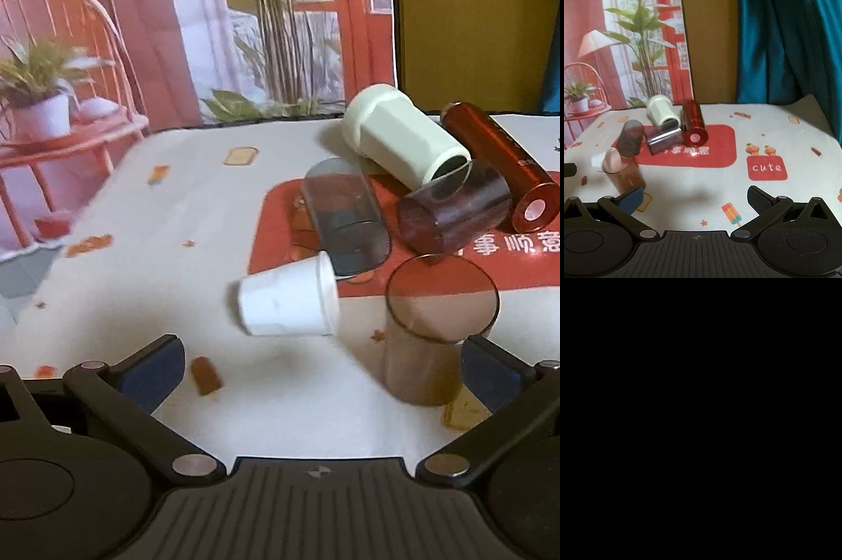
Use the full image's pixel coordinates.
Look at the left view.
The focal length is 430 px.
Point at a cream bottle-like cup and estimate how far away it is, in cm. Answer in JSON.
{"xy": [403, 138], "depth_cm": 40.4}
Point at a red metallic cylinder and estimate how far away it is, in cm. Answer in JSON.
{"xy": [506, 168], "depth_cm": 37.6}
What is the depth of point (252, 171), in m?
0.499
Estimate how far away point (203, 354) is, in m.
0.316
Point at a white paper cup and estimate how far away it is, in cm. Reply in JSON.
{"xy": [288, 299], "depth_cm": 29.1}
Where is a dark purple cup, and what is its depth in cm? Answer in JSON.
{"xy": [454, 210], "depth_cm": 33.6}
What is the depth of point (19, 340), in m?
0.331
